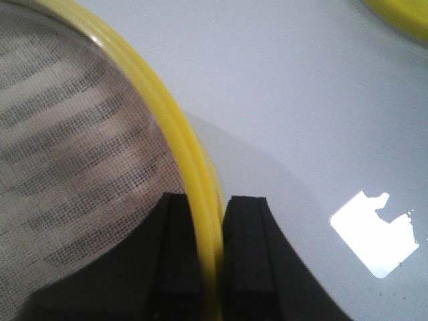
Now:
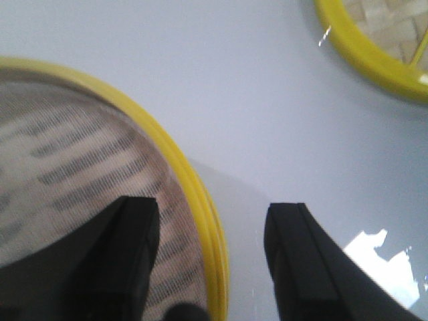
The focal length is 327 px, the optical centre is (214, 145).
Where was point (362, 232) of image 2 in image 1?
[362, 193]
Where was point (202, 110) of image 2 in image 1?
[194, 56]
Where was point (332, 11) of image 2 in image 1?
out of view
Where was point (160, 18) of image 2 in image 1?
out of view
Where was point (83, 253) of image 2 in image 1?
on the gripper
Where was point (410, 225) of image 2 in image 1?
[414, 186]
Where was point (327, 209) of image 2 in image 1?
[327, 167]
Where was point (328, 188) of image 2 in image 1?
[328, 145]
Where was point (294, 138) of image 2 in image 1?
[295, 90]
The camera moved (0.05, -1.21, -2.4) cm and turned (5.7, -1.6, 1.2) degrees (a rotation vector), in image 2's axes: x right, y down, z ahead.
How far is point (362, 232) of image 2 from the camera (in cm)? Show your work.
Same point in image 1: (362, 193)
Lens distortion: small
Corrected for the turn = (362, 193) rotated by (-5.7, 1.6, -1.2) degrees = (378, 224)
Shift in x = 378 - 362 = 16 px
Pixels from centre = 378 - 214 = 164 px
Depth = (focal length × move right - pixels from centre × move ahead) / shift = (327 × 0.05 - 164 × (-2.4)) / 16 = (16.35 - (-393.6)) / 16 = 409.95 / 16 = 25.6 cm
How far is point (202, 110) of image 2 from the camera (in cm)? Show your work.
Same point in image 1: (194, 56)
Lens distortion: small
Corrected for the turn = (194, 56) rotated by (-5.7, 1.6, -1.2) degrees = (202, 91)
Shift in y = 91 - 110 = -19 px
Pixels from centre = 91 - 145 = -54 px
Depth = (focal length × move down - pixels from centre × move ahead) / shift = (327 × (-1.21) - (-54) × (-2.4)) / (-19) = (-395.67 - 129.6) / (-19) = -525.27 / (-19) = 27.6 cm
